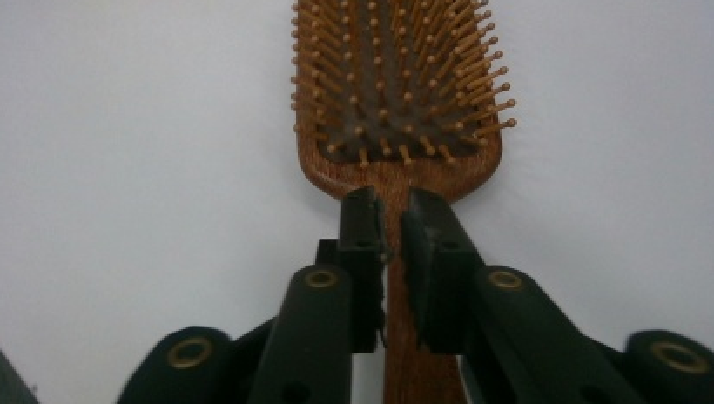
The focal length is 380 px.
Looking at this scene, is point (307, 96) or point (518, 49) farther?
point (518, 49)

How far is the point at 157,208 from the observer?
0.512 feet

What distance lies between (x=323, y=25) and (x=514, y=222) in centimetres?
11.2

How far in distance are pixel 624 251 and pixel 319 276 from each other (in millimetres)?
134

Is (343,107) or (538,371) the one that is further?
(343,107)

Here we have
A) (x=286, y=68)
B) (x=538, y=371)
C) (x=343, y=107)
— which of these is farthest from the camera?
(x=286, y=68)

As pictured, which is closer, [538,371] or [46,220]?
[538,371]

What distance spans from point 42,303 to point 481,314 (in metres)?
0.162

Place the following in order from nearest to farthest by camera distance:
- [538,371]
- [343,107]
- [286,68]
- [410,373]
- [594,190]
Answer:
1. [538,371]
2. [410,373]
3. [343,107]
4. [594,190]
5. [286,68]

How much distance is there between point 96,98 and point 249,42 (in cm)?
7.7

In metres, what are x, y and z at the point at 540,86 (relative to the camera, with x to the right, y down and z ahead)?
(0.086, -0.054, 0.176)

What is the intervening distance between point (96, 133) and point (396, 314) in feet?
0.524

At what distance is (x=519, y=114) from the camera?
0.171 m

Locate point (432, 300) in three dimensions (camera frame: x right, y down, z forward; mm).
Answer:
(15, 20, 76)

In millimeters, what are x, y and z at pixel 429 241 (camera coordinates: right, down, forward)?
(15, 8, 79)

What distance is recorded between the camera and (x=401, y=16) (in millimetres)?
161

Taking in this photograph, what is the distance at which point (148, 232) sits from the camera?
0.152 meters

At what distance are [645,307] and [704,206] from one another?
0.173 ft

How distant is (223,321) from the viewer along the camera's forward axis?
0.140 meters

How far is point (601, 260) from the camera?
147 mm

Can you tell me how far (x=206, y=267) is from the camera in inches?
5.79

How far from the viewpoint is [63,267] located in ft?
0.484

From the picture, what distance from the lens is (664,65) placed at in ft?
0.590
